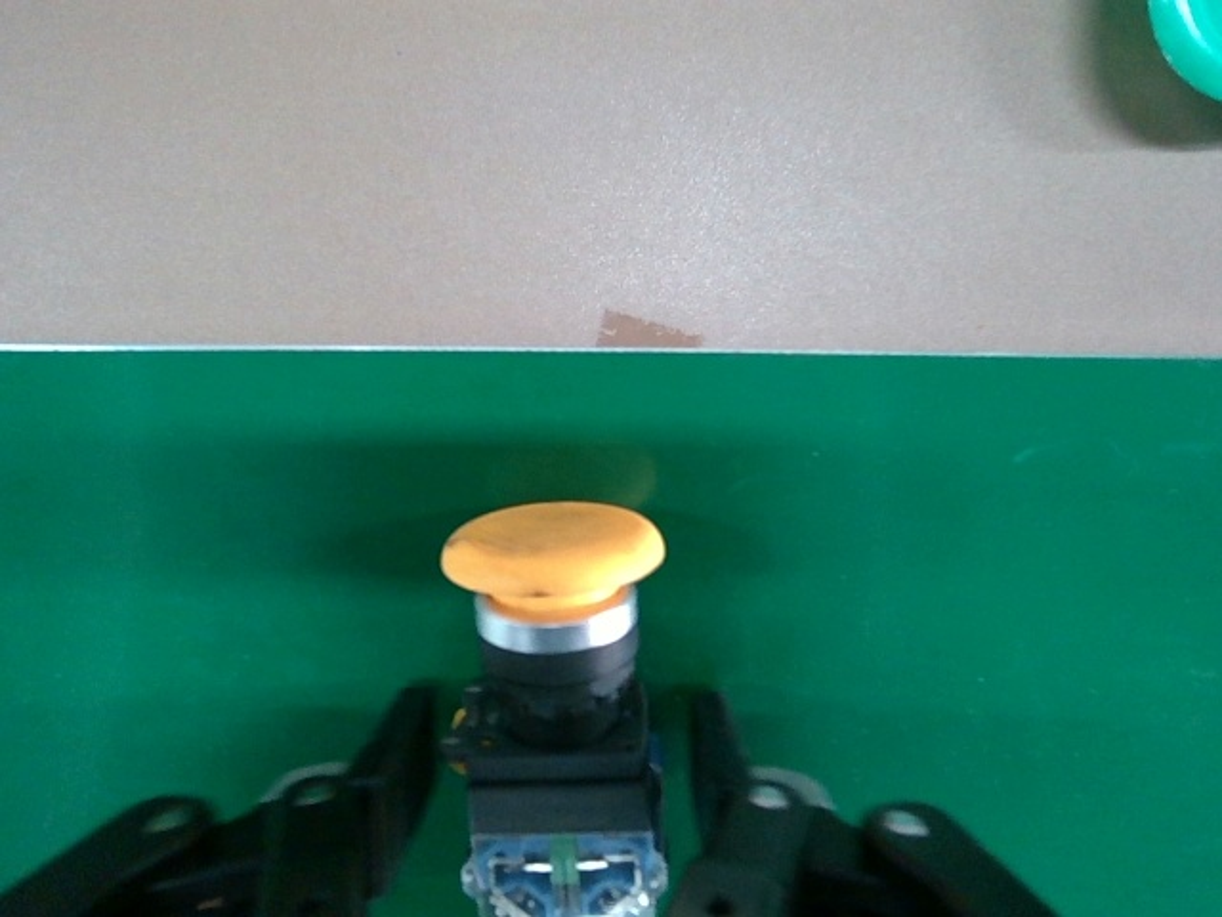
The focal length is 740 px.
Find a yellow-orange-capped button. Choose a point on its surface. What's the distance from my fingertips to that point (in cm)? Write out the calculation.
Where the fingertips would meet: at (567, 731), depth: about 16.4 cm
Yellow-orange-capped button: at (548, 562), depth: about 12.3 cm
Forward = object depth - fingertip depth = 12.3 - 16.4 = -4.1 cm
Right of the fingertips: about 0.0 cm
Down from the fingertips: about -4.3 cm
Straight-line distance = sqrt(forward^2 + right^2 + down^2) = sqrt((-4.1)^2 + 0.0^2 + (-4.3)^2) = 5.9 cm
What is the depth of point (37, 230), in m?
0.214
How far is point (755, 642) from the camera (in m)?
0.150
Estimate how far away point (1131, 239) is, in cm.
20.6
